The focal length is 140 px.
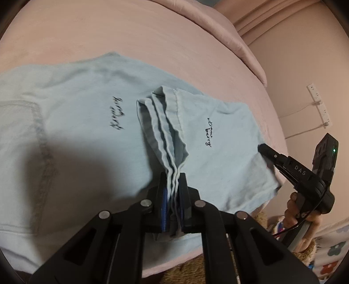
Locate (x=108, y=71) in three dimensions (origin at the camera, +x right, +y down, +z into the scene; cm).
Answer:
(-6.9, -7.4, 11.5)

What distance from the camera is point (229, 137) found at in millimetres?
191

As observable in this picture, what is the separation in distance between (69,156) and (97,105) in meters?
0.050

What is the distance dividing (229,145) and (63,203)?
0.200 metres

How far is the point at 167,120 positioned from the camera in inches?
5.27

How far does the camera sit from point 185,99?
0.523ft

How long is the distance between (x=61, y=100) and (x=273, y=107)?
3.340 ft

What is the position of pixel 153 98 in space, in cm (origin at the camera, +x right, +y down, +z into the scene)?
(-2.2, -4.6, 13.7)

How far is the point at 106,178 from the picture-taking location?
0.090 meters

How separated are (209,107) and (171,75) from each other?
0.070 m

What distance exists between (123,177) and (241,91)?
0.382 m

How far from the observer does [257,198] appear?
0.176 m

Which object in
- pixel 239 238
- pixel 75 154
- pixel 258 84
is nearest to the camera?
pixel 239 238

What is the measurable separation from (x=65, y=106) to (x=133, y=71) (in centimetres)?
8.4

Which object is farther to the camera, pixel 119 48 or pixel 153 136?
pixel 119 48

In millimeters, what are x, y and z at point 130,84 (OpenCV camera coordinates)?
(-46, -61, 129)

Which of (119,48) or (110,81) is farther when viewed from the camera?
(119,48)

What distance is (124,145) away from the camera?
106 mm

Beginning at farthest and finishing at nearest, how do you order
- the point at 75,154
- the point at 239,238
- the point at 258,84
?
the point at 258,84 > the point at 75,154 > the point at 239,238

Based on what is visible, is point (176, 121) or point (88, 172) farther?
point (176, 121)

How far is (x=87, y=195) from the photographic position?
7.7 centimetres

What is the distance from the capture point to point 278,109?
94.5 centimetres

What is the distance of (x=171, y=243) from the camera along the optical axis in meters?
0.098
